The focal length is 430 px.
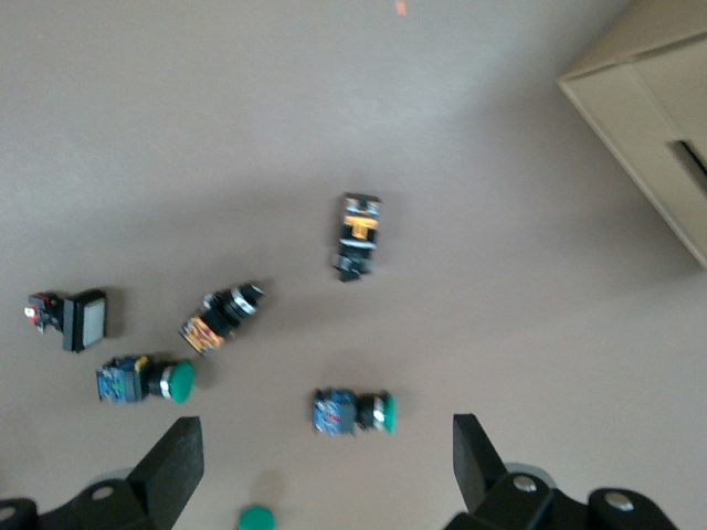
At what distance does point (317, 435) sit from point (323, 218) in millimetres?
226

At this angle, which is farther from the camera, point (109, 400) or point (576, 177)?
point (109, 400)

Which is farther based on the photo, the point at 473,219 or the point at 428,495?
the point at 428,495

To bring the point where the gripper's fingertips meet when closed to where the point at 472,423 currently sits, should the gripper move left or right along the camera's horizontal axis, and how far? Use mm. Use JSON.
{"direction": "right", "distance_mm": 48}

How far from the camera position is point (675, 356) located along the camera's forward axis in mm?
436

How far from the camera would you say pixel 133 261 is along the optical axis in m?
0.387

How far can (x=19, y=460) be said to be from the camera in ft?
1.423

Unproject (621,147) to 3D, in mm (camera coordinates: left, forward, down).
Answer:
(-229, 366, -103)

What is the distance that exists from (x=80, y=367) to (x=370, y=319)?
0.937 ft

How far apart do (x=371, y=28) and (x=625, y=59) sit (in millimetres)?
188

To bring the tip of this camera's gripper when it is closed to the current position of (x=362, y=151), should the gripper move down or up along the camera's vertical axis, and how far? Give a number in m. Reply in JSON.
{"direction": "up", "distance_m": 0.160}

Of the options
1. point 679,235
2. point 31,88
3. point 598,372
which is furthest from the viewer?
point 598,372

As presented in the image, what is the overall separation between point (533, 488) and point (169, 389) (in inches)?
14.08

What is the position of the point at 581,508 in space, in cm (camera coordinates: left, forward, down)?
(-5.4, 10.1, 5.8)

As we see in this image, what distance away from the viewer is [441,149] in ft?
1.226

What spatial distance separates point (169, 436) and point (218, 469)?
1.194ft

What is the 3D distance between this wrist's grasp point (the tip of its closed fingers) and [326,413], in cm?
25.5

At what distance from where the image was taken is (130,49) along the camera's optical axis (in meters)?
0.343

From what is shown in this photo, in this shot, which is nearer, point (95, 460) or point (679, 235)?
point (679, 235)

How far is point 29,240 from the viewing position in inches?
14.89

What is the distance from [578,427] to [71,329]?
1.657ft

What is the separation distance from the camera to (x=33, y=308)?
37.6 cm

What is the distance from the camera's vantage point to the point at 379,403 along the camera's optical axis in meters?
0.414

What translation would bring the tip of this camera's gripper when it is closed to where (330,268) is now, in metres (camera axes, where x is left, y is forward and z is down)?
(0.013, 0.233, -0.058)

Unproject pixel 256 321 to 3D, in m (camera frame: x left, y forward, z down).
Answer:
(0.094, 0.406, 0.052)

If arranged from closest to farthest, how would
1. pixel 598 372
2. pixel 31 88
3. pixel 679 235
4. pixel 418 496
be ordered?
pixel 31 88
pixel 679 235
pixel 598 372
pixel 418 496

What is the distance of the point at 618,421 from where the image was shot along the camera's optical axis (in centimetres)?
45.3
